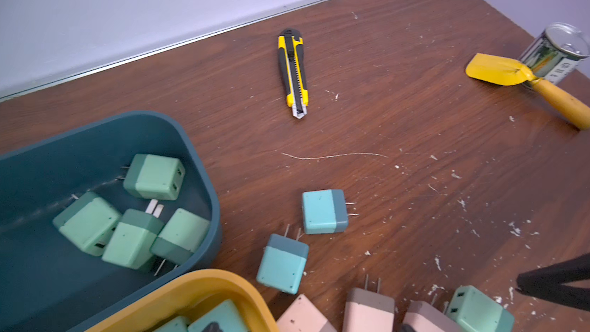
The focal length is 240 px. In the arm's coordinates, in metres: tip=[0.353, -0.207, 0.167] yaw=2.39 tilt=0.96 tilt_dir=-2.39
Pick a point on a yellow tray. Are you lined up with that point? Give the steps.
Yellow tray: at (201, 288)
Where the gripper would land if lowered straight down: (291, 328)
Gap right in the image ≈ -0.075 m
Gap up in the image ≈ 0.026 m
Image right, in the arm's axes = (cos(yaw), sin(yaw)) = (cos(2.39), sin(2.39)) = (-0.731, 0.683)
Image up, in the arm's axes = (-sin(yaw), cos(yaw)) = (-0.683, -0.731)
Move = gap right × image right + gap up × image up = -0.075 × (-0.731, 0.683) + 0.026 × (-0.683, -0.731) = (0.037, -0.070) m
Target = tip + move = (0.353, -0.207) + (0.037, -0.070) = (0.390, -0.277) m
Distance to move = √(0.037² + (-0.070)²) = 0.079 m
Lined up (within 0.02 m)? 0.079 ≥ 0.02, so no
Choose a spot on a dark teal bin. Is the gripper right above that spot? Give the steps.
Dark teal bin: at (43, 290)
Where the gripper would land if lowered straight down: (291, 328)
Gap right in the image ≈ -0.230 m
Gap up in the image ≈ 0.028 m
Image right, in the arm's axes = (cos(yaw), sin(yaw)) = (cos(2.39), sin(2.39)) = (-0.731, 0.683)
Image up, in the arm's axes = (-sin(yaw), cos(yaw)) = (-0.683, -0.731)
Move = gap right × image right + gap up × image up = -0.230 × (-0.731, 0.683) + 0.028 × (-0.683, -0.731) = (0.149, -0.178) m
Target = tip + move = (0.353, -0.207) + (0.149, -0.178) = (0.502, -0.385) m
Distance to move = √(0.149² + (-0.178)²) = 0.232 m
Lined up (within 0.02 m)? 0.232 ≥ 0.02, so no
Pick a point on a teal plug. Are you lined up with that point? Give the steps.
Teal plug: at (86, 223)
Where the gripper would land if lowered straight down: (291, 328)
Gap right in the image ≈ -0.194 m
Gap up in the image ≈ 0.080 m
Image right, in the arm's axes = (cos(yaw), sin(yaw)) = (cos(2.39), sin(2.39)) = (-0.731, 0.683)
Image up, in the arm's axes = (-sin(yaw), cos(yaw)) = (-0.683, -0.731)
Move = gap right × image right + gap up × image up = -0.194 × (-0.731, 0.683) + 0.080 × (-0.683, -0.731) = (0.087, -0.191) m
Target = tip + move = (0.353, -0.207) + (0.087, -0.191) = (0.440, -0.398) m
Distance to move = √(0.087² + (-0.191)²) = 0.210 m
Lined up (within 0.02 m)? 0.210 ≥ 0.02, so no
